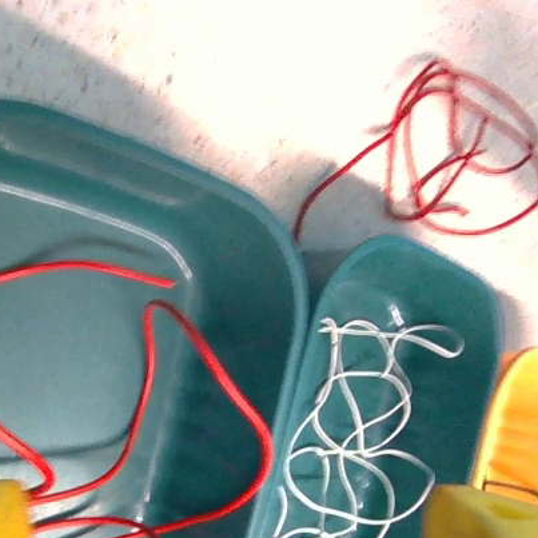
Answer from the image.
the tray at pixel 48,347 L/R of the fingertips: left
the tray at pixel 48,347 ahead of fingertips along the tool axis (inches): 5
